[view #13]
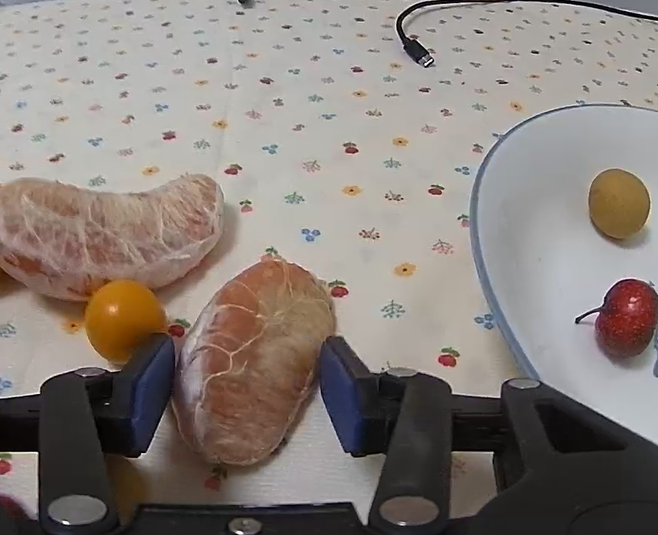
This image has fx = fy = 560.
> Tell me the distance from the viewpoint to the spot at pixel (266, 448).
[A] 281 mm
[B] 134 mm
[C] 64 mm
B
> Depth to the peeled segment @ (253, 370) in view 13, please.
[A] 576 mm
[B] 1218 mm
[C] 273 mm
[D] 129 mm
D
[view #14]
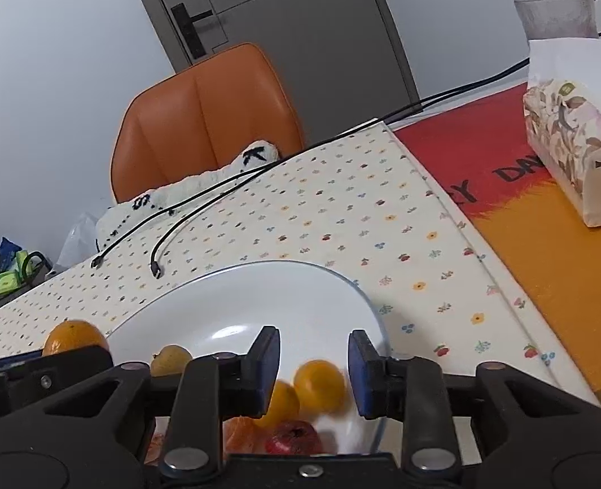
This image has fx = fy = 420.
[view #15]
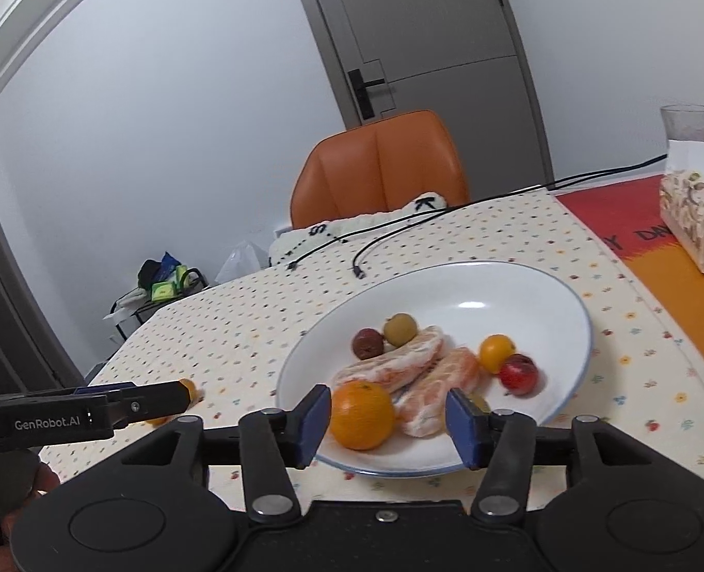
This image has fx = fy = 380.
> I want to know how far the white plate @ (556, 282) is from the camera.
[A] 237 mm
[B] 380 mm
A
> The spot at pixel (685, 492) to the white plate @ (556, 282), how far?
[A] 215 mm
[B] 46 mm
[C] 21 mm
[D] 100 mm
A
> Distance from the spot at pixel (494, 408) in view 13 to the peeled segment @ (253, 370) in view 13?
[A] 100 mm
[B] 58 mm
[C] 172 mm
B
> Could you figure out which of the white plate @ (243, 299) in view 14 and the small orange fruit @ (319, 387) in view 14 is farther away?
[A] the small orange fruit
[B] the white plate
B
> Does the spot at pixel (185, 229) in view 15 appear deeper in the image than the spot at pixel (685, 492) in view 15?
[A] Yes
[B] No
A
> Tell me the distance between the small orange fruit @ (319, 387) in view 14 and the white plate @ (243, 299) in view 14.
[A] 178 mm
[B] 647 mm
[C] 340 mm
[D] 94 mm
D
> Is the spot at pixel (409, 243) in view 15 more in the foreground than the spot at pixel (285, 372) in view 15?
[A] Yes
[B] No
B
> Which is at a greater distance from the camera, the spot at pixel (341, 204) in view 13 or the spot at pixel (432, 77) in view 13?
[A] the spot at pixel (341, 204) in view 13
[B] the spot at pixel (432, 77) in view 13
B
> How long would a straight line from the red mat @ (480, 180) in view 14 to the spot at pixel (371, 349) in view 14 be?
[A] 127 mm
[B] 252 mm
B
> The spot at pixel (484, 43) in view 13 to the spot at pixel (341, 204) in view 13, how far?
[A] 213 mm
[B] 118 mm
A
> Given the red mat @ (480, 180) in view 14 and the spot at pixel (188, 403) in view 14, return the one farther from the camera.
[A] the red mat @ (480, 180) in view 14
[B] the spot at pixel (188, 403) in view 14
A
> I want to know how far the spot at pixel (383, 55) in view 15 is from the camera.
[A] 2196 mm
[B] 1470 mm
B
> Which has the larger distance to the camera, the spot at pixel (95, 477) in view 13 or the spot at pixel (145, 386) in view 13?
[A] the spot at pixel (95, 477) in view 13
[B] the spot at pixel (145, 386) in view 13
B
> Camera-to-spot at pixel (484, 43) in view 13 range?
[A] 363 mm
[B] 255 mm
A
